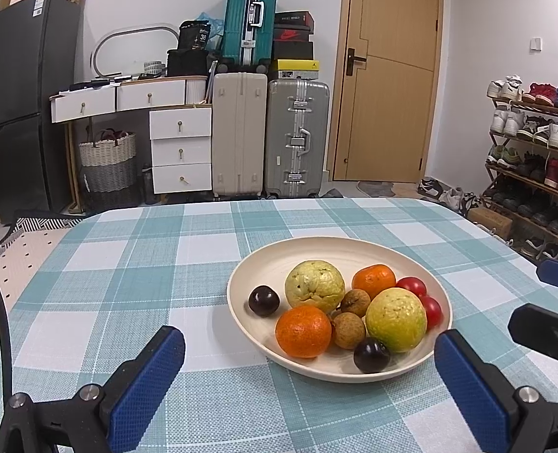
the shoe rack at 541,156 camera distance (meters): 1.174
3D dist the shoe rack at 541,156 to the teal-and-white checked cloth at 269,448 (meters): 1.884
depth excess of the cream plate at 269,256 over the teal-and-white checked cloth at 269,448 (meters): 0.171
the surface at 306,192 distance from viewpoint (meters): 1.795
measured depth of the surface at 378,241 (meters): 0.399
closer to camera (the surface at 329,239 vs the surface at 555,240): surface at 329,239
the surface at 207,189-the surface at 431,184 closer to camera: surface at 207,189
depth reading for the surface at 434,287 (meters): 0.258
